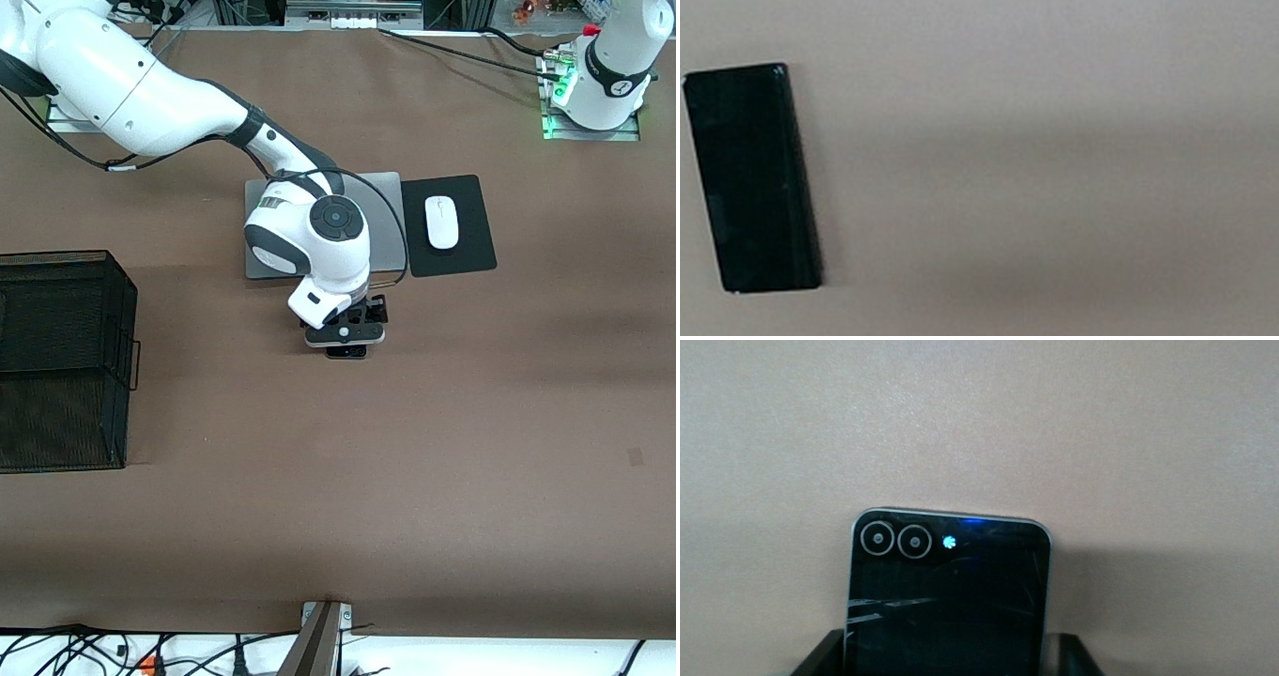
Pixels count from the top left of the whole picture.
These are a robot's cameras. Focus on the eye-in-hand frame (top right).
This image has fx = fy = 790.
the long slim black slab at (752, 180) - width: 73mm.
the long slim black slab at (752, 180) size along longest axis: 155mm.
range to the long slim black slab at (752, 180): 537mm.
